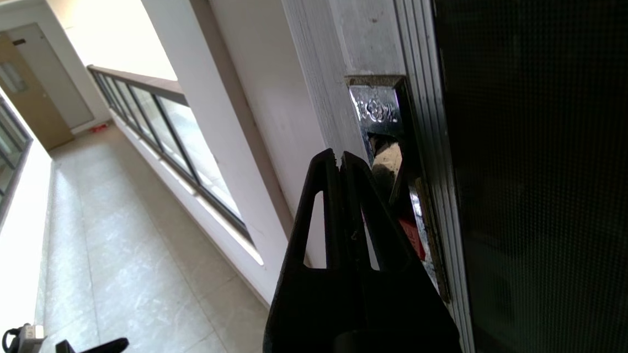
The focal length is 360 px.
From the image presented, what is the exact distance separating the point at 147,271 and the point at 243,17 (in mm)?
2500

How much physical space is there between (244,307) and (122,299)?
1.02 metres

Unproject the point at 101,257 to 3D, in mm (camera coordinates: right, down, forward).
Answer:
(-1831, 699, 3045)

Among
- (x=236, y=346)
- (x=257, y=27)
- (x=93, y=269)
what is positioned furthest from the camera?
(x=93, y=269)

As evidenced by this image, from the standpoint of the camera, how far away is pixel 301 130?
65.7 cm

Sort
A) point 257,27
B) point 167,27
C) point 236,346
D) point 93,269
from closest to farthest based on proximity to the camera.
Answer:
point 257,27
point 167,27
point 236,346
point 93,269

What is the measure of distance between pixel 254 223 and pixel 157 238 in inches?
84.21

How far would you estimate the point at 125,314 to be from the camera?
2332 millimetres

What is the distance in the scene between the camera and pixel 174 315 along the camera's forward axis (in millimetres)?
2178

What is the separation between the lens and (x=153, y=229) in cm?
315.7

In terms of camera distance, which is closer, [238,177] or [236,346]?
[238,177]

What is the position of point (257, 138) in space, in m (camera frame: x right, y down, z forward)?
(-0.137, -0.092, 0.864)

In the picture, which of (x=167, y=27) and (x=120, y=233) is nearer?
(x=167, y=27)

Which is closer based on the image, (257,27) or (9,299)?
(257,27)

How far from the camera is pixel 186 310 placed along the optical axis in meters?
2.18

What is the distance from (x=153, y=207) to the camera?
11.649ft

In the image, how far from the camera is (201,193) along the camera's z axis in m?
2.25

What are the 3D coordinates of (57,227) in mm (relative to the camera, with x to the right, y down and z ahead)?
(-2868, 568, 3922)

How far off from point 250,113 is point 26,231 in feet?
11.94

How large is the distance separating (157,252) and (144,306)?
0.57 metres

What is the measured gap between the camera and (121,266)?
2.82 m

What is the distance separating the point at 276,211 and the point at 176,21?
1.740 feet

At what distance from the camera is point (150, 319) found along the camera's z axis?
2.22m
